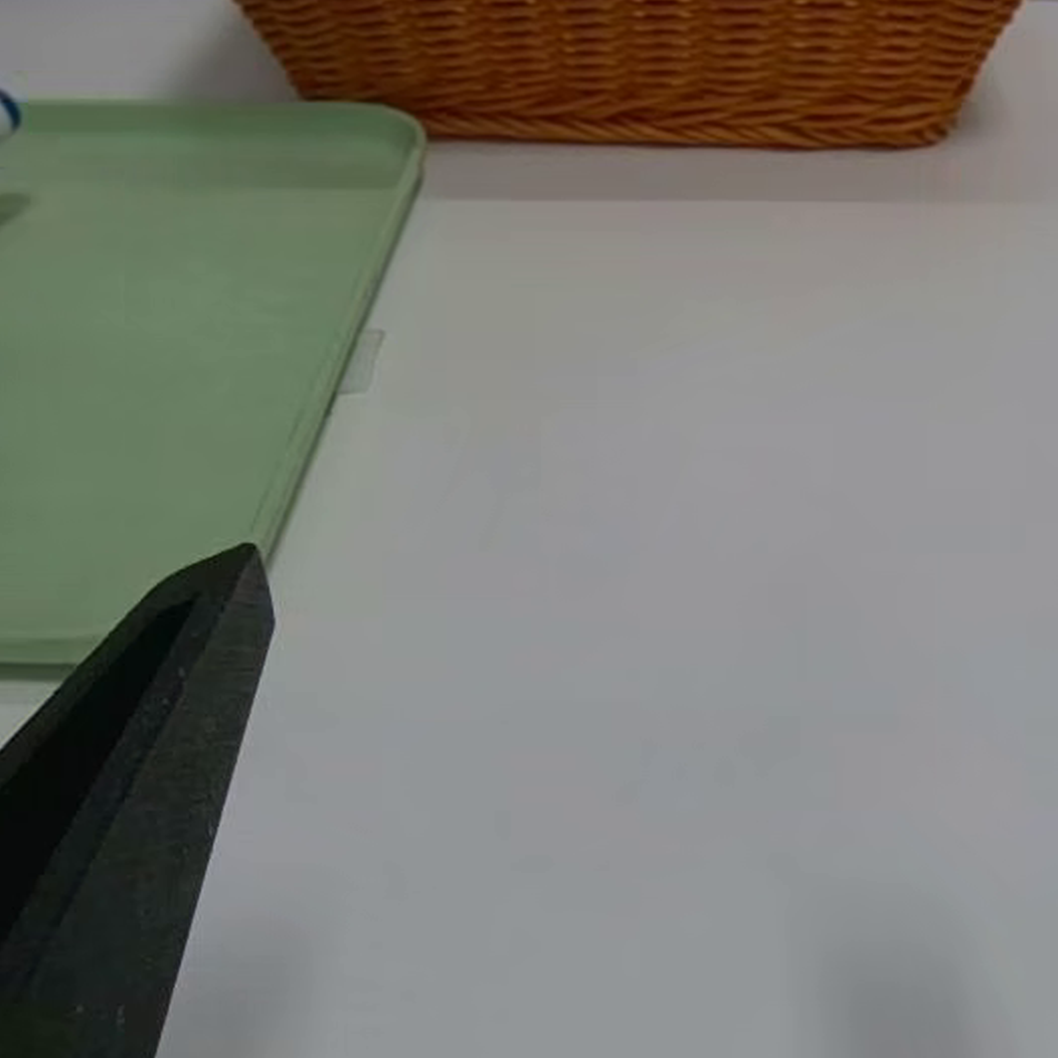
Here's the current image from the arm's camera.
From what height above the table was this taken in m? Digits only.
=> 0.184
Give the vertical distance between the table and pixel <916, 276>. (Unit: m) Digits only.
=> 0.000
